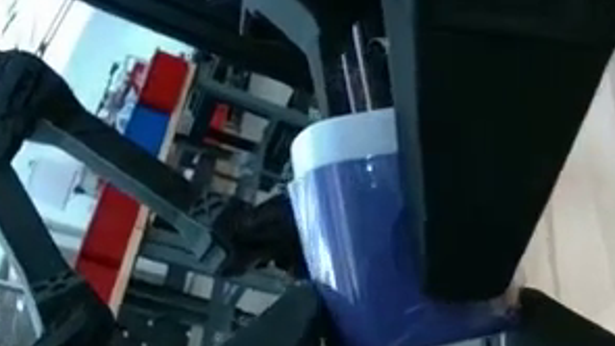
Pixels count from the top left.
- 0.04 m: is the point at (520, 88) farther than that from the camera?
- yes
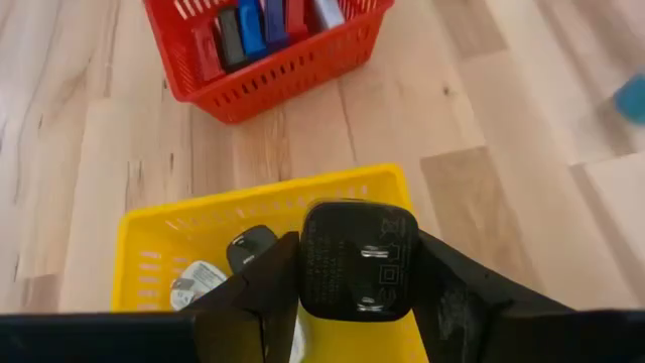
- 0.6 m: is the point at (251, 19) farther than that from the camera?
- no
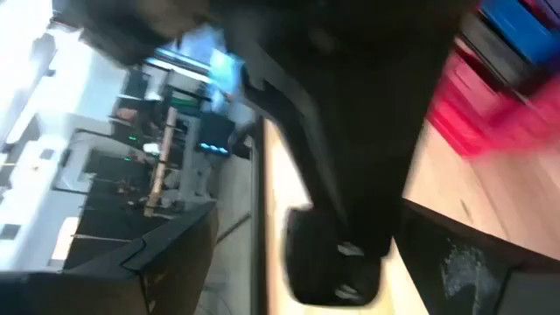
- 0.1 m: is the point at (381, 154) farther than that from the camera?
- no
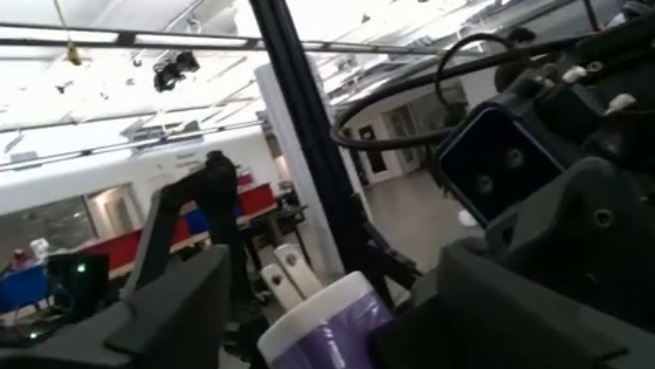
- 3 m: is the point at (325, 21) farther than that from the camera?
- yes
